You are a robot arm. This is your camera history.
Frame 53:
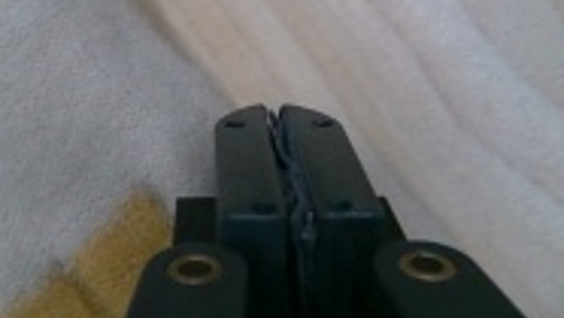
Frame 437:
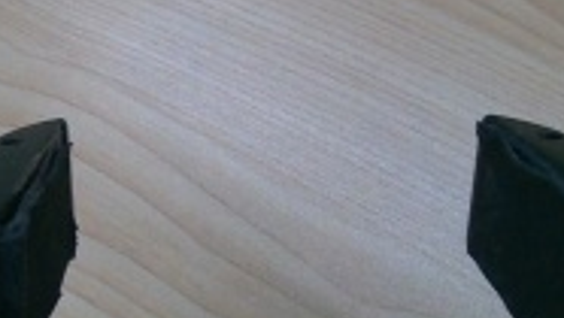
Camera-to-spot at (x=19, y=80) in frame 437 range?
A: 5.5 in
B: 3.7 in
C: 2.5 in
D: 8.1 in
D: 8.1 in
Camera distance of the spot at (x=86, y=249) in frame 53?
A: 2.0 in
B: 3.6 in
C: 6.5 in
B: 3.6 in
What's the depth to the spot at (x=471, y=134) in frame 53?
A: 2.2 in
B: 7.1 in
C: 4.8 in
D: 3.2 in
C: 4.8 in
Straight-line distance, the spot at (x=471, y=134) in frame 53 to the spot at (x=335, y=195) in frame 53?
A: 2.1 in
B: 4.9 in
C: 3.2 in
A: 2.1 in
